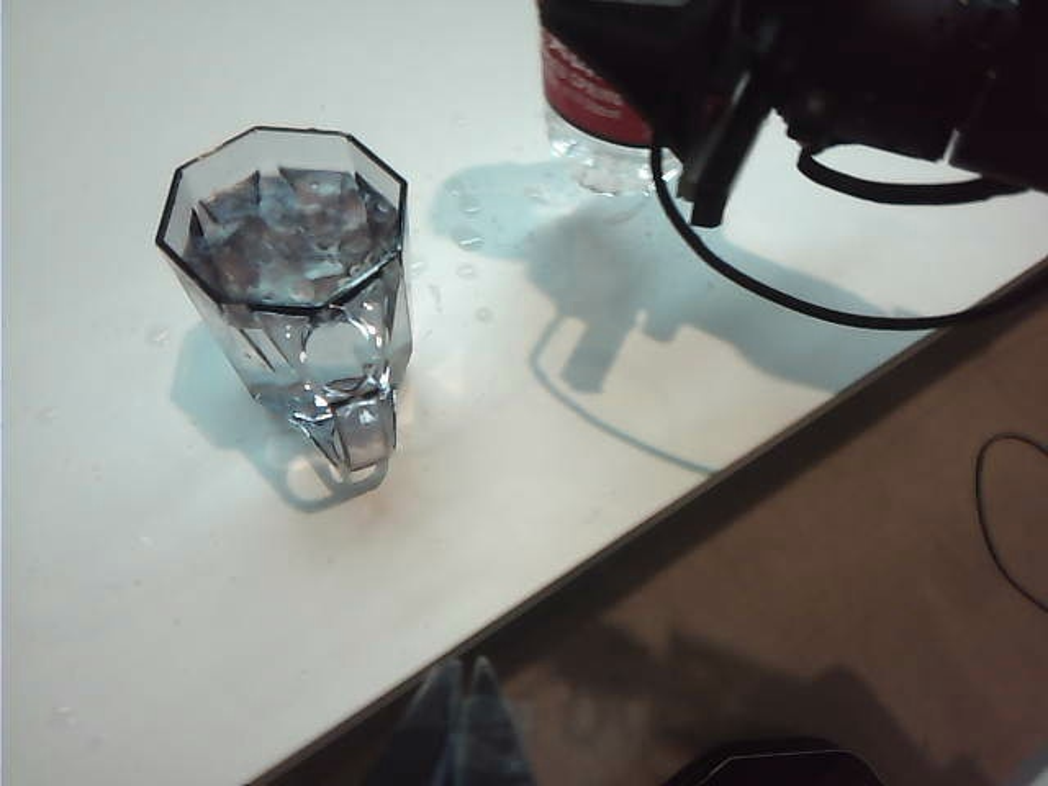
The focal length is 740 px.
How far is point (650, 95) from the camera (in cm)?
27.1
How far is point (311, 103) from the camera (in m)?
0.423
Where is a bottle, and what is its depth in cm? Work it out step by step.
Location: (598, 131)
Endpoints: (544, 78), (649, 190)
Apparent size = sqrt((649 - 544)^2 + (190 - 78)^2) = 154 px
Actual size: about 7.2 cm
Distance from the camera = focal length * actual size / apparent size = 740 * 7.2 / 154 = 34.6 cm
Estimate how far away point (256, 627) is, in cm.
28.1
